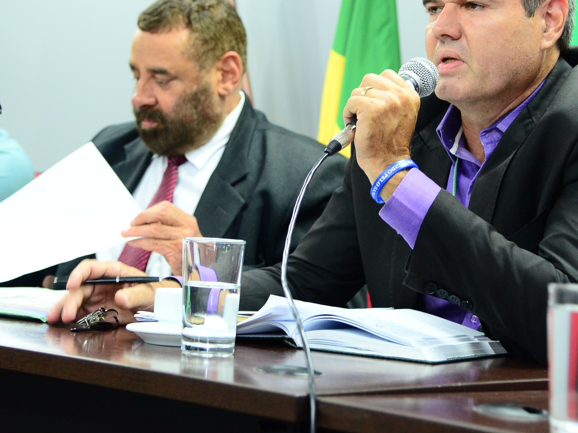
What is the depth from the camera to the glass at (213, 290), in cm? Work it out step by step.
Opposite edges: (214, 238), (207, 356)
Actual size across the view ≈ 13.1 cm
Size in pixels = √((214 - 207)² + (356 - 238)²) = 118 px
Focal length ≈ 1590 px
Depth = focal length × actual size / size in pixels = 1590 × 13.1 / 118 = 176.5 cm
